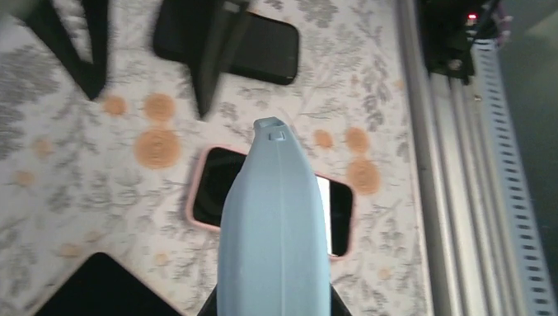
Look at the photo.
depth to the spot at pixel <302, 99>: 0.38 m
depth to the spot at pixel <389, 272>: 0.34 m
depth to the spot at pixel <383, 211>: 0.36 m
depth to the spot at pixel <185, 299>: 0.28 m
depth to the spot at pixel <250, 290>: 0.06 m
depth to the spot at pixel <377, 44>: 0.44 m
